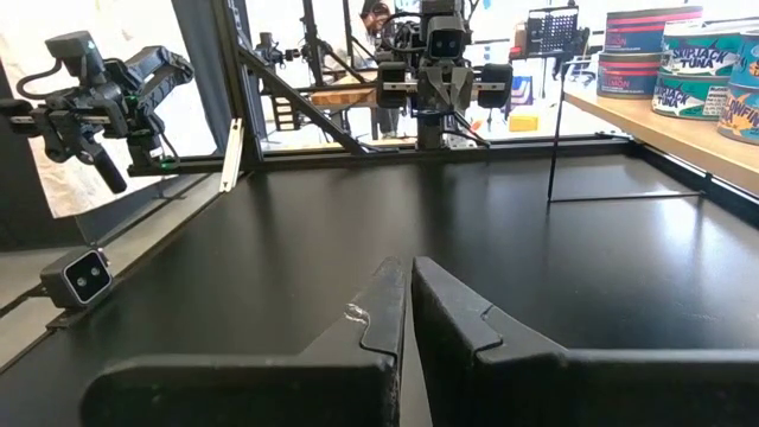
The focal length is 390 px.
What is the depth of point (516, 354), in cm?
5.8
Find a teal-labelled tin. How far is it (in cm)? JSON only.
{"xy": [689, 96], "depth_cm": 30.9}
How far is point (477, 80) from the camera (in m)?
0.558
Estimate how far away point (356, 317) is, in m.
0.071
